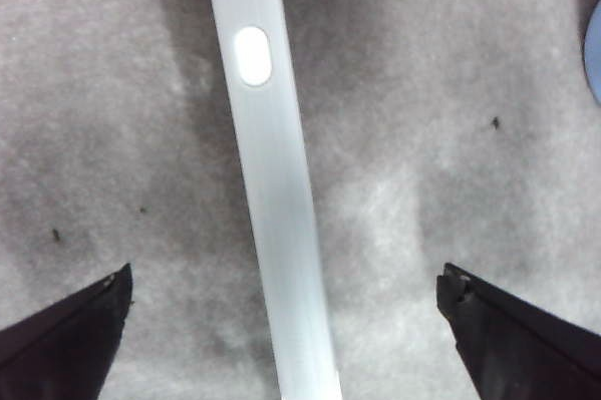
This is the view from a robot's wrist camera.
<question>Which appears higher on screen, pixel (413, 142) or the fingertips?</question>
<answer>pixel (413, 142)</answer>
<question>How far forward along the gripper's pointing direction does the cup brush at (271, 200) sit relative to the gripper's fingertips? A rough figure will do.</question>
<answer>0.01 metres</answer>
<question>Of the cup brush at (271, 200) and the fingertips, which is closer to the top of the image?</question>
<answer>the cup brush at (271, 200)</answer>
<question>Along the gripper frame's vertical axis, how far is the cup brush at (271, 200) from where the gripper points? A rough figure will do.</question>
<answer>up: 0.02 metres</answer>
